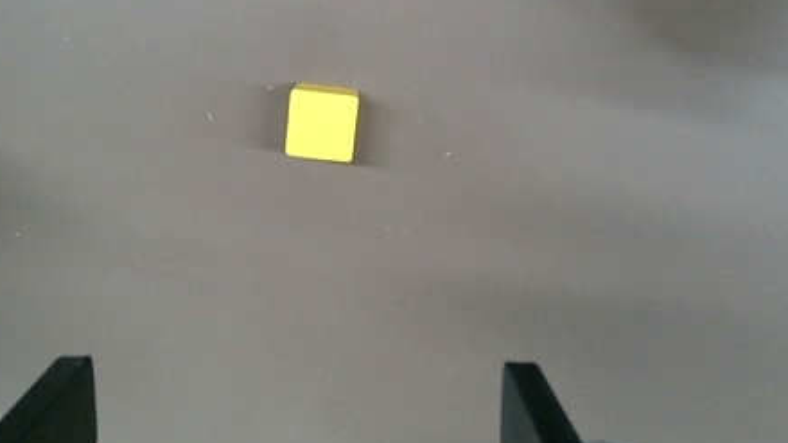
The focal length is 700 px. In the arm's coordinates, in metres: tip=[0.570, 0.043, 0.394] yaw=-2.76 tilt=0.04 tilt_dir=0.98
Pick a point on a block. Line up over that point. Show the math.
Block: pixel (320, 122)
Where the gripper would land: (345, 143)
Offset right in the picture ≈ -0.018 m
Offset up in the picture ≈ 0.016 m
Picture right, in the arm's axes = (cos(yaw), sin(yaw)) = (cos(-2.76), sin(-2.76)) = (-0.928, -0.372)
Picture up, in the arm's axes = (-sin(yaw), cos(yaw)) = (0.372, -0.928)
Move = offset right × picture right + offset up × picture up = -0.018 × (-0.928, -0.372) + 0.016 × (0.372, -0.928) = (0.023, -0.008) m
New position = tip + move = (0.570, 0.043) + (0.023, -0.008) = (0.593, 0.035) m
Length of the move = √(0.023² + (-0.008)²) = 0.024 m
Lined up already (within 0.02 m)? 0.024 ≥ 0.02, so no
